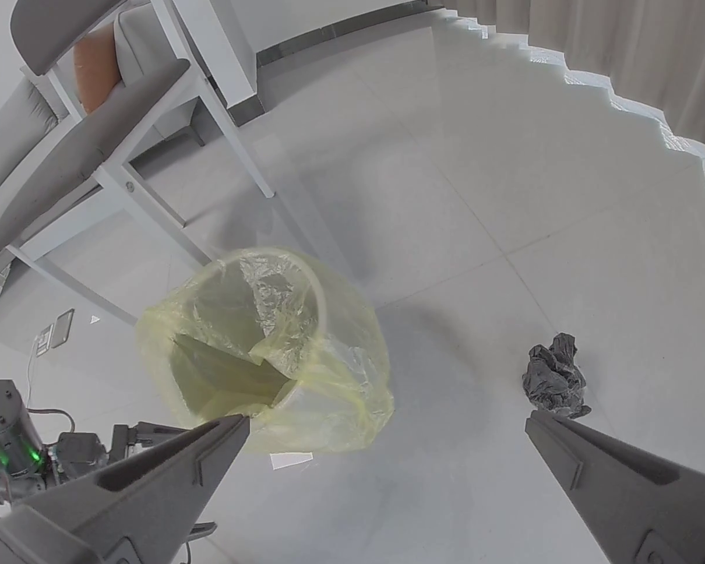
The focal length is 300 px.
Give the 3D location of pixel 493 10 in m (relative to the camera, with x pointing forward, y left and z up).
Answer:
(0.980, -0.619, 1.250)

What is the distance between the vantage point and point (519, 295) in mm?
500

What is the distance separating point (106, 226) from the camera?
44.52 inches

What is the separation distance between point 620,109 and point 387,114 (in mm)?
782

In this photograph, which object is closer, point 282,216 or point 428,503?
point 428,503

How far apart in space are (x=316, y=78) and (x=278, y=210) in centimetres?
86.0

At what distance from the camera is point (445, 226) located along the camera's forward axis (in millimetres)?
621

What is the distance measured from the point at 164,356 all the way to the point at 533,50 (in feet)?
5.092

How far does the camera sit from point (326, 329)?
301mm

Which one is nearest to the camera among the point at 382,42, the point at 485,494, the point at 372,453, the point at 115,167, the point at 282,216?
the point at 115,167

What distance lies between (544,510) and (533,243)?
1.567 feet

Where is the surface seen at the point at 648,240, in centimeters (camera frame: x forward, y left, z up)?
(45.2, -62.0, 8.1)

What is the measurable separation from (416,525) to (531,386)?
27.0cm

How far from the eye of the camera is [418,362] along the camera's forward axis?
0.500 m

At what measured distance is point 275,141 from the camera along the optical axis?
1.007 metres

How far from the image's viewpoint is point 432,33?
1.235m

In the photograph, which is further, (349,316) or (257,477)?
(257,477)

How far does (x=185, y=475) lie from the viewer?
0.064 metres

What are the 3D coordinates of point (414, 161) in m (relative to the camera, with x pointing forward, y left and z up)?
(0.752, -0.162, 0.320)

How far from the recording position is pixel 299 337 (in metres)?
0.312

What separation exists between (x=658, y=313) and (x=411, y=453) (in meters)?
0.515

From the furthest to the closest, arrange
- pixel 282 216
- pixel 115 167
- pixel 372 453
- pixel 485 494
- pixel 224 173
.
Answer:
pixel 224 173, pixel 282 216, pixel 372 453, pixel 485 494, pixel 115 167

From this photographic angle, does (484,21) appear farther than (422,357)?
Yes
